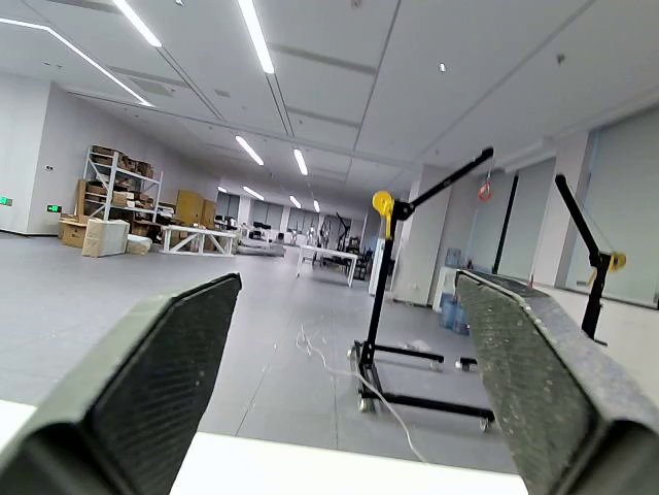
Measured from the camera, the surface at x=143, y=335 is 60 mm away.
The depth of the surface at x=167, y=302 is 68 mm.
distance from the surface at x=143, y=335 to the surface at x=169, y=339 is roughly 6 mm
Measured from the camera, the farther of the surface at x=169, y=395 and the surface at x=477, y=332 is the surface at x=477, y=332.
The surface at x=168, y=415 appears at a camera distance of 65 mm.
